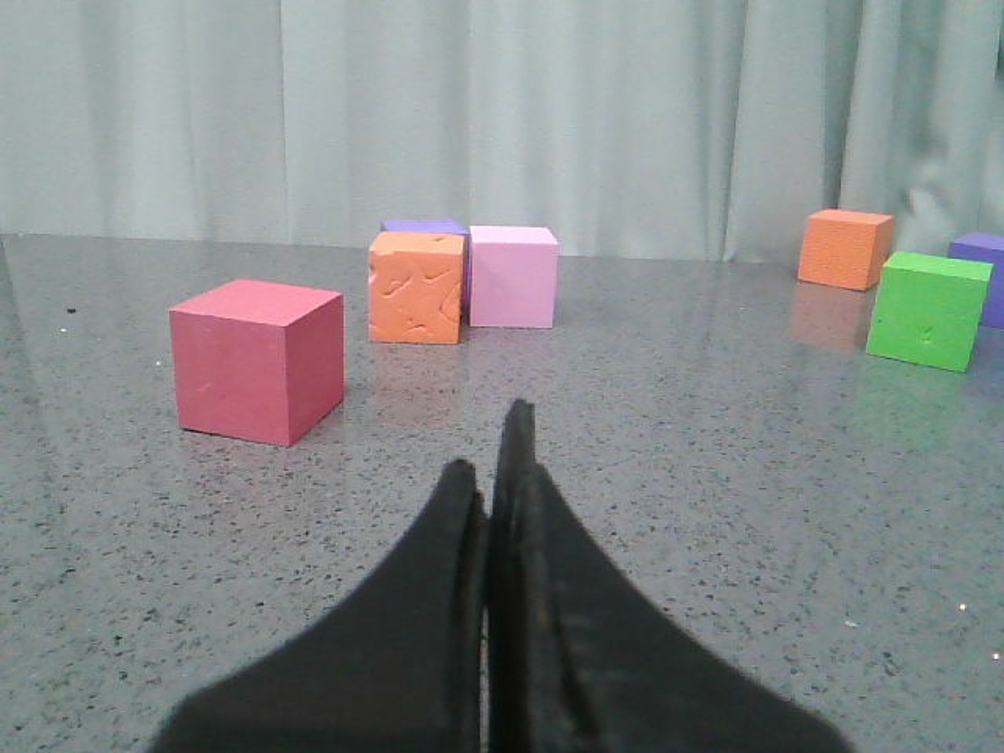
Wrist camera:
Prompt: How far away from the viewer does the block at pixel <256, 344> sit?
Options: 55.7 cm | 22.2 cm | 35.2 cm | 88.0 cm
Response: 35.2 cm

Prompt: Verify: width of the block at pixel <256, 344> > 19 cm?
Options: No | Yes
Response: No

